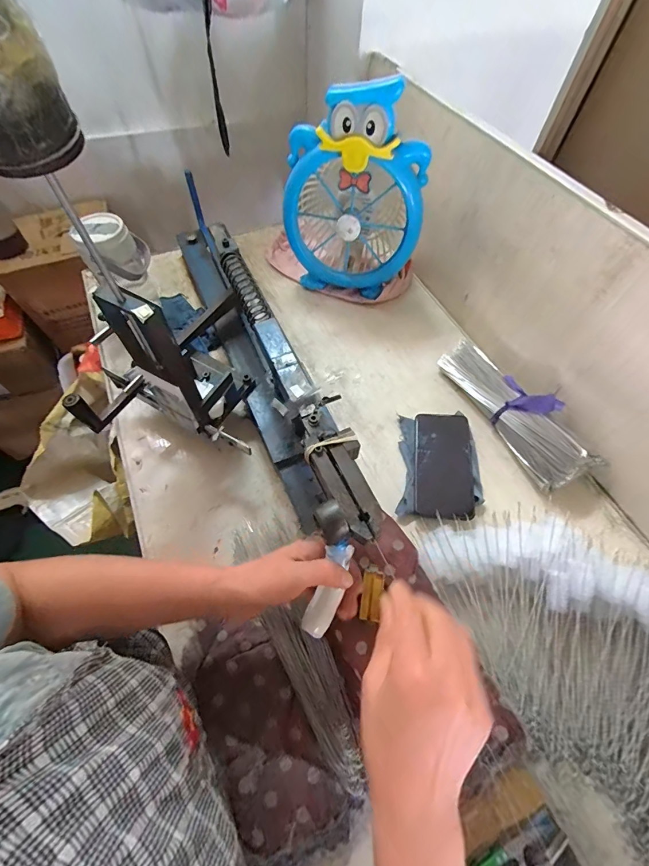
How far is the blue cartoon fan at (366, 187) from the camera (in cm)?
61.8
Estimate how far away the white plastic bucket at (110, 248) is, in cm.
58.8
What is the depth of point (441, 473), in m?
0.522
